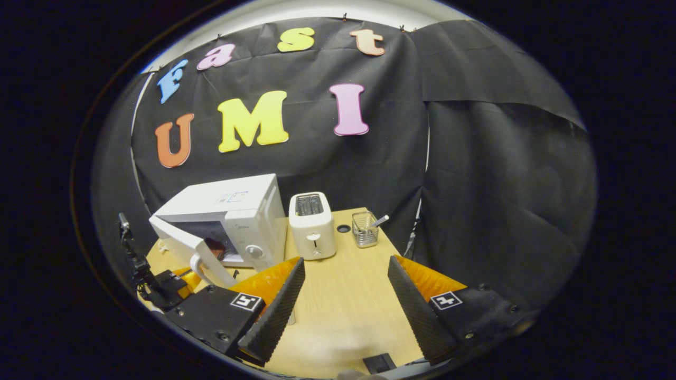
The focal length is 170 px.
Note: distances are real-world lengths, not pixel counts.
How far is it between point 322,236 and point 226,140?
27.32 inches

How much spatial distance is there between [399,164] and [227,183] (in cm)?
81.8

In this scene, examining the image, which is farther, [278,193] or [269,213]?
[278,193]

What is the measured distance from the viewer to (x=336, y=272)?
44.9 cm

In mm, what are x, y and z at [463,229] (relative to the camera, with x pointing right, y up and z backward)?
(596, -196, -635)

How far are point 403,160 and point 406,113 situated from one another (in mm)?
298

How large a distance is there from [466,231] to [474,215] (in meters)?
0.107

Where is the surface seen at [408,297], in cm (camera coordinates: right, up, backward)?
(4.4, -7.6, -8.3)

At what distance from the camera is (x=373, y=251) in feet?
1.736

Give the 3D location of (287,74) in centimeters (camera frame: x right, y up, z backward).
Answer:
(-26.6, 67.1, -59.3)

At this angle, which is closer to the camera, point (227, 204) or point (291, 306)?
point (291, 306)

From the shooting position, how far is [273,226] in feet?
1.489

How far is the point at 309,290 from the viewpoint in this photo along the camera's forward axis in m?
0.386

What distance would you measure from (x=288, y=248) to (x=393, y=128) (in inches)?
31.30

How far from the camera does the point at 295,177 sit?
0.802 meters

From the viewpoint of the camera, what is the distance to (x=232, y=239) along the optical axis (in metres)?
0.337

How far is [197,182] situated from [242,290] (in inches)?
36.75

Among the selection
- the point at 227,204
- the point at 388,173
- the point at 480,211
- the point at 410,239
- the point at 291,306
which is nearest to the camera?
the point at 291,306

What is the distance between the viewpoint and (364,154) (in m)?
0.815

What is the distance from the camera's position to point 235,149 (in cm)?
67.7

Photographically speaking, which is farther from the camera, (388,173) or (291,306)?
(388,173)

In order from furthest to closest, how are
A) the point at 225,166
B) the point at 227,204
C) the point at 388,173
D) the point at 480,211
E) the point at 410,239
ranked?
the point at 410,239, the point at 388,173, the point at 225,166, the point at 480,211, the point at 227,204

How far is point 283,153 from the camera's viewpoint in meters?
0.749
